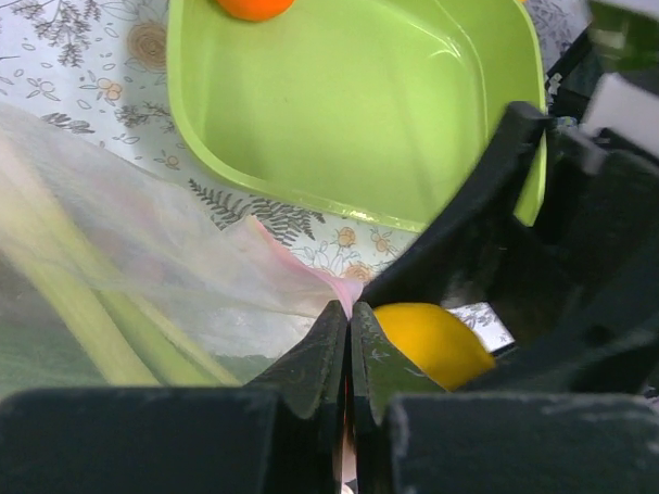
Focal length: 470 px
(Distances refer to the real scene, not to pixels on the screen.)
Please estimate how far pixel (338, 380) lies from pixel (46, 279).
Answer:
28.5 centimeters
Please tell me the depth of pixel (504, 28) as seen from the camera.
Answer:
49.0 centimeters
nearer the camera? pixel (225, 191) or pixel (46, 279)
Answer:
pixel (46, 279)
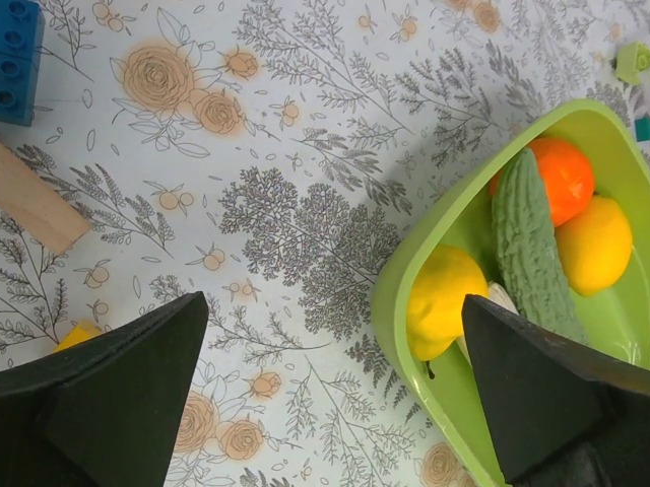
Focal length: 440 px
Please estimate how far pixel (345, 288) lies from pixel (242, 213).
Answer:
9.5 centimeters
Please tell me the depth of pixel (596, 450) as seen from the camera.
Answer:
7.1 centimeters
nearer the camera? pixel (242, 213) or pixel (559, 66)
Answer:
pixel (242, 213)
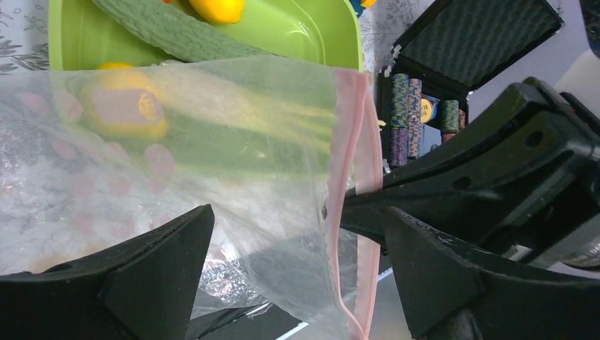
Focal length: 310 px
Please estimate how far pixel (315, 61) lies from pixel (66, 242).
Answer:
41.5 centimeters
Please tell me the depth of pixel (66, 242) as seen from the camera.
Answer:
31.0 centimeters
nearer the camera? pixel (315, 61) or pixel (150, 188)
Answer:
pixel (150, 188)
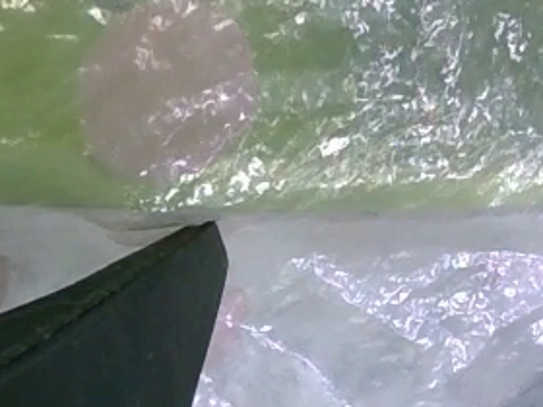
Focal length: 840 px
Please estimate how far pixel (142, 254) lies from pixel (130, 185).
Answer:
9.2 centimeters
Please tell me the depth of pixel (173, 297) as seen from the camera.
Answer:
13.4 centimeters
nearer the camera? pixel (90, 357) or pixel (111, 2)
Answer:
pixel (90, 357)
